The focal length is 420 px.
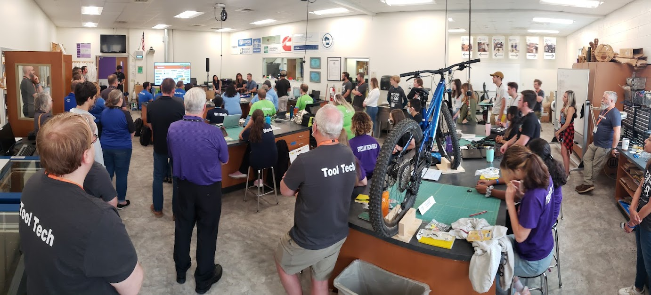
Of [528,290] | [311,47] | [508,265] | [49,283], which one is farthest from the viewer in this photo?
[311,47]

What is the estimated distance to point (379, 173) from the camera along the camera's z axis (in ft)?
7.44

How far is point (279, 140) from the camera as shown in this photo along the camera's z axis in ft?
17.8

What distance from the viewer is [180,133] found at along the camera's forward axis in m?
3.00

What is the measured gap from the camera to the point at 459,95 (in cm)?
762

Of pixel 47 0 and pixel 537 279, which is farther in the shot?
pixel 47 0

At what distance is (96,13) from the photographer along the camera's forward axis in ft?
36.7

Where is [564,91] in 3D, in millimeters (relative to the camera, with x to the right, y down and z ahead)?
(4657, -1094, 8141)

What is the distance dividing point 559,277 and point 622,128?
15.4 feet

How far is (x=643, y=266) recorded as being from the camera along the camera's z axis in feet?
10.2

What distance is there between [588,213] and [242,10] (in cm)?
847

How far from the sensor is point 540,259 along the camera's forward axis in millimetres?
2654

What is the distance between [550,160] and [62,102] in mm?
5862

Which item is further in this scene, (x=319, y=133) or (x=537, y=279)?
(x=537, y=279)

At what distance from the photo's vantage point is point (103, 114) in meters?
4.49

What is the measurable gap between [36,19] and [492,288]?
442 inches

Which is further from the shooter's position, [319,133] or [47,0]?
[47,0]

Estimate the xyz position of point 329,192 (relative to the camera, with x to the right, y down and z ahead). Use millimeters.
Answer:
(26, 262, 2443)

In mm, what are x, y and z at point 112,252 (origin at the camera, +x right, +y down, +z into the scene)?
(-726, 360, 1424)

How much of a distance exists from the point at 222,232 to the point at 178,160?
1.57m

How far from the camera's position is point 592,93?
7.45 metres

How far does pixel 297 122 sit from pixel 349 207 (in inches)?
168

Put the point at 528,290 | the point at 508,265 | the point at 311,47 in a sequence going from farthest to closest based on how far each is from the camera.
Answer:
1. the point at 311,47
2. the point at 528,290
3. the point at 508,265
